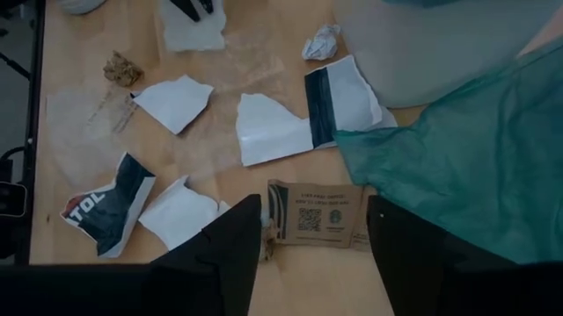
[request] From the wrist camera, does the teal bag at column 466, row 167 show up left or right of the gripper?
1. left
2. right
[reply] 2
[request] Is the brown scrap at column 121, row 71 left or right of the gripper, and by how much?
1. left by 239 millimetres
2. right by 239 millimetres
[reply] 1
